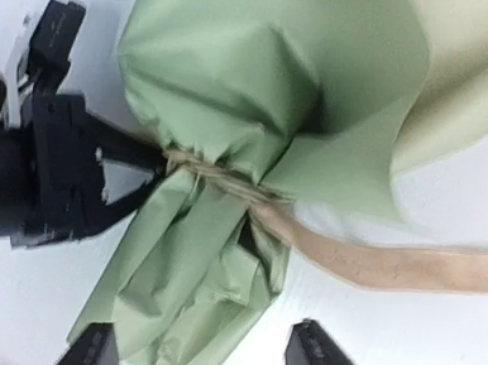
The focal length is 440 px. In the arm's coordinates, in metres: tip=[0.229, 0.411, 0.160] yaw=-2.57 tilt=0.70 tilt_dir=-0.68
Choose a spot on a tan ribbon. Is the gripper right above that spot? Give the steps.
Tan ribbon: at (437, 264)
Going straight down, the gripper lands at: (269, 264)
Gap right in the image: about 0.101 m
Gap up in the image: about -0.008 m
Image right, in the arm's axes = (cos(yaw), sin(yaw)) = (cos(-2.57), sin(-2.57)) = (-0.841, -0.541)
Image up, in the arm's axes = (-sin(yaw), cos(yaw)) = (0.541, -0.841)
Move = gap right * image right + gap up * image up = 0.101 * (-0.841, -0.541) + (-0.008) * (0.541, -0.841) = (-0.089, -0.048) m
New position = tip + move = (0.229, 0.411) + (-0.089, -0.048) = (0.140, 0.363) m
Length of the move = sqrt((-0.089)^2 + (-0.048)^2) = 0.101 m
Lined up (within 0.02 m)? 0.101 >= 0.02, so no
